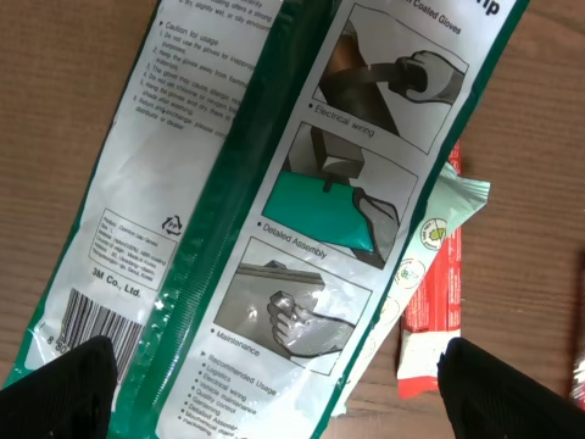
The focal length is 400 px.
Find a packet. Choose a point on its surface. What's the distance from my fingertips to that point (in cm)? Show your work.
Where the fingertips would meet: at (270, 360), depth ≈ 9.5 cm
Packet: at (191, 249), depth ≈ 15.6 cm
Ahead = object depth − fingertip depth = 15.6 − 9.5 = 6.1 cm
Right of the fingertips ≈ -3.2 cm
Down from the fingertips ≈ -2.2 cm
Distance = √(ahead² + right² + down²) = √(6.1² + (-3.2)² + (-2.2)²) = 7.2 cm
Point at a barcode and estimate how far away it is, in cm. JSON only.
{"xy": [92, 321], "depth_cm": 16.5}
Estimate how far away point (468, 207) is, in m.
0.161
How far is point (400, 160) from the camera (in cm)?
14.7
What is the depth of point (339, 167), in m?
0.146
